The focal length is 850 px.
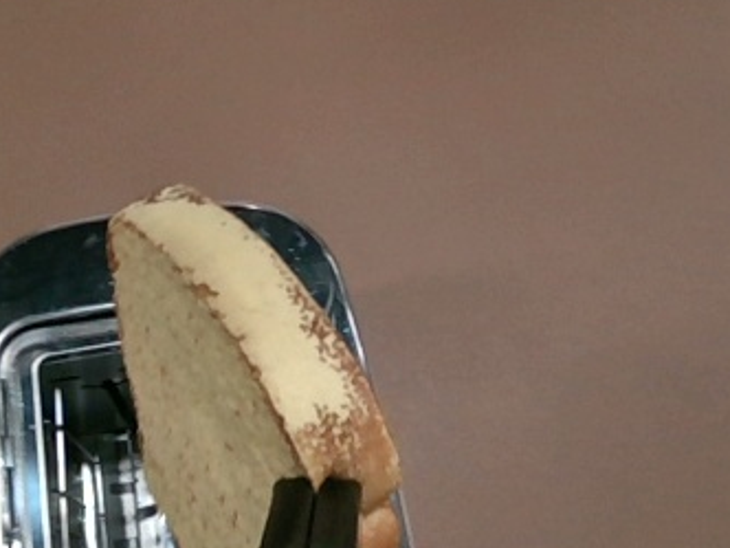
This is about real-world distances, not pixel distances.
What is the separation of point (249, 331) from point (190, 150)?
0.401 m

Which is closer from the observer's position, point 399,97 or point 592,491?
point 592,491

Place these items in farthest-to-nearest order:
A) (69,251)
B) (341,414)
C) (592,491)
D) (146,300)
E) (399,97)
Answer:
(399,97), (592,491), (69,251), (146,300), (341,414)

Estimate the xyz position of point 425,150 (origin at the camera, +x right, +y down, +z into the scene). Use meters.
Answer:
(0.041, -0.083, 0.567)

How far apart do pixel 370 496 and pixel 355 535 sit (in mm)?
20

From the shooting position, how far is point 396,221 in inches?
21.51

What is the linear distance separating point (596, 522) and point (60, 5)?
1.566 ft

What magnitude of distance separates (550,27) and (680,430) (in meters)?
0.299

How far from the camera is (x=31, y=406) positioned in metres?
0.309

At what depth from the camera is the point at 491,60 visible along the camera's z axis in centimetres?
60.2

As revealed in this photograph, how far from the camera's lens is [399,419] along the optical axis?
501 millimetres

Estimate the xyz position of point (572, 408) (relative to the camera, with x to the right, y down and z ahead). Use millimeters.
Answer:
(125, 80, 517)

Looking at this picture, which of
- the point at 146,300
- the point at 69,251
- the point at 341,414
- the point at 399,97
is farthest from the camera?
the point at 399,97

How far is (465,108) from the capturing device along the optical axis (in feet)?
1.916

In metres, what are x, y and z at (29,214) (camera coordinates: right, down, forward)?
(-0.203, -0.036, 0.514)

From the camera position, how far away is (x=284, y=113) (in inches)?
22.18

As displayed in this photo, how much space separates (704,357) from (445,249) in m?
0.178

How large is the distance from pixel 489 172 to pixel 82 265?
31.6cm

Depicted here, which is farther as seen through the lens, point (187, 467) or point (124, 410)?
point (124, 410)

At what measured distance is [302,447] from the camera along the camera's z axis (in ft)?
0.509

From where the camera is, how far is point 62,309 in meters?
0.318

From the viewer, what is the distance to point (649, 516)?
501mm

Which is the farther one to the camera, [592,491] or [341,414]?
[592,491]
